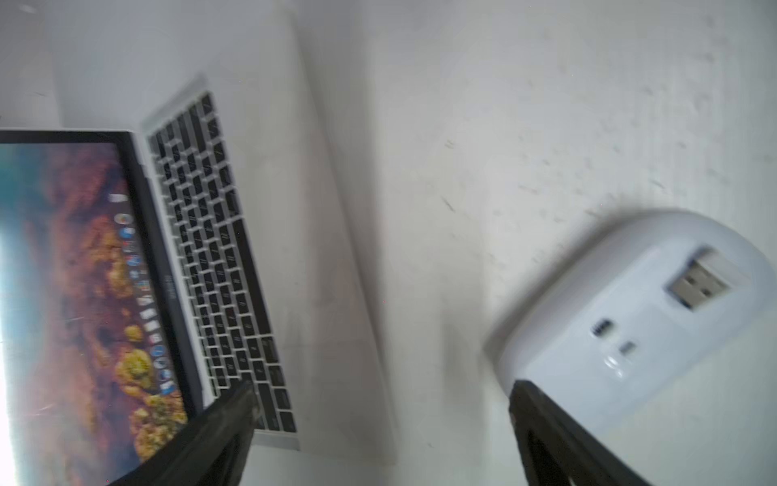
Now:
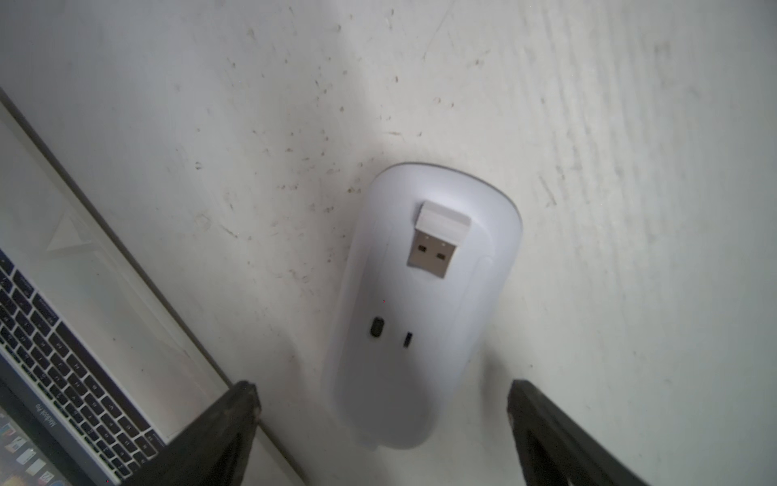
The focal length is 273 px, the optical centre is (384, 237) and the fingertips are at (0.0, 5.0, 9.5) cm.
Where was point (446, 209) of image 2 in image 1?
[726, 259]
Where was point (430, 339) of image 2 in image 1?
[651, 355]
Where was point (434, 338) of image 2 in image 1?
[655, 355]
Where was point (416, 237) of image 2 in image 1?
[687, 270]
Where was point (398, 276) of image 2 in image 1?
[648, 294]
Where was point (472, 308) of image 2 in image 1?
[706, 342]
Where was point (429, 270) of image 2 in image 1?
[683, 300]
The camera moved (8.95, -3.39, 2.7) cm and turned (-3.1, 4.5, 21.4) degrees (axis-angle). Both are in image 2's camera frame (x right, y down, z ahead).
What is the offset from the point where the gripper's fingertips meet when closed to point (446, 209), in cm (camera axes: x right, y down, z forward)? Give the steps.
Same point in image 1: (726, 259)
Lens distortion: small
Without the rotation = (726, 259) rotated by (3.1, -4.5, -21.4) degrees = (662, 131)
Shift in x = 662 - 446 = 216 px
Pixels from centre = 662 - 384 = 278 px
Depth = (focal length * move right - pixels from centre * move ahead) / shift = (273 * 8.95 - 278 * 2.7) / 216 = (2443.35 - 750.6) / 216 = 1692.75 / 216 = 7.8 cm
Right of the camera = (x - centre x) * depth / focal length = (446 - 384) * 7.8 / 273 = 1.8 cm
Down from the camera = (y - centre y) * depth / focal length = (209 - 237) * 7.8 / 273 = -0.8 cm
From the fingertips = (right, down, depth) - fingertips = (1.8, -0.8, 7.8) - (0.0, 5.0, 9.5) = (1.8, -5.8, -1.7) cm
Between the fingers? no
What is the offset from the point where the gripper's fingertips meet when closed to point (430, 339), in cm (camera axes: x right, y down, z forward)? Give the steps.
Same point in image 1: (651, 355)
Lens distortion: small
Without the rotation = (651, 355) rotated by (3.1, -4.5, -21.4) degrees = (629, 238)
Shift in x = 629 - 430 = 199 px
Pixels from centre = 629 - 384 = 245 px
Depth = (focal length * move right - pixels from centre * move ahead) / shift = (273 * 8.95 - 245 * 2.7) / 199 = (2443.35 - 661.5) / 199 = 1781.85 / 199 = 9.0 cm
Right of the camera ~ 1.5 cm
Down from the camera ~ 3.1 cm
From the fingertips = (right, down, depth) - fingertips = (1.5, 3.1, 9.0) - (0.0, 5.0, 9.5) = (1.5, -1.9, -0.5) cm
Between the fingers? no
